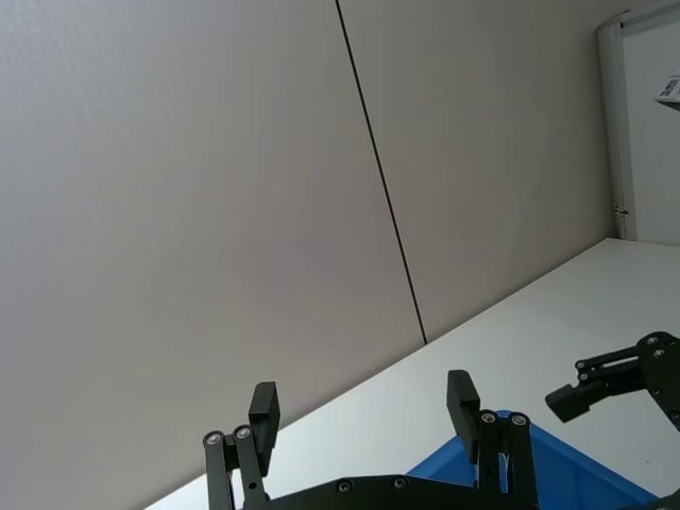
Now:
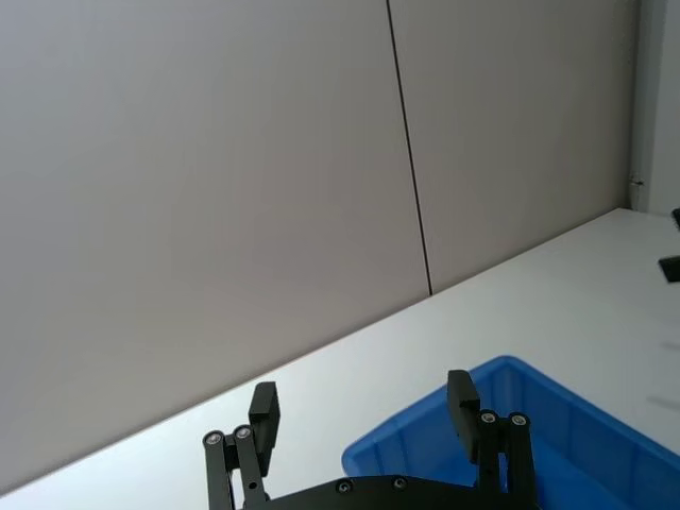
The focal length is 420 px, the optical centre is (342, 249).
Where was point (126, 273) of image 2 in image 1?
[106, 349]
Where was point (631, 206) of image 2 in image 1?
[620, 235]
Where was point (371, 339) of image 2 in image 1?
[366, 397]
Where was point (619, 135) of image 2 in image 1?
[598, 167]
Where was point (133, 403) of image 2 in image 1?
[117, 488]
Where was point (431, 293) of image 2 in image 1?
[426, 342]
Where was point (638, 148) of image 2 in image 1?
[617, 178]
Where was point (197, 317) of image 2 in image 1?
[182, 388]
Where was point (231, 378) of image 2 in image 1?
hidden
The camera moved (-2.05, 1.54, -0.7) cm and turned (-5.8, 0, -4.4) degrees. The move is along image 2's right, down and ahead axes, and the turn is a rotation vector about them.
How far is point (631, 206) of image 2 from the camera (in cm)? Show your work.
In image 1: (620, 235)
Lens distortion: small
Without the rotation = (620, 235) rotated by (5.8, 0, 4.4) degrees = (624, 214)
Disparity in y = 214 - 206 = 8 px, too small to triangulate
Depth ≈ 74.3 cm
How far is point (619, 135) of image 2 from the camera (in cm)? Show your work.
In image 1: (598, 167)
Lens distortion: small
Without the rotation = (598, 167) rotated by (5.8, 0, 4.4) degrees = (611, 142)
Disparity in x = 611 - 619 = -8 px, too small to triangulate
Depth ≈ 71.4 cm
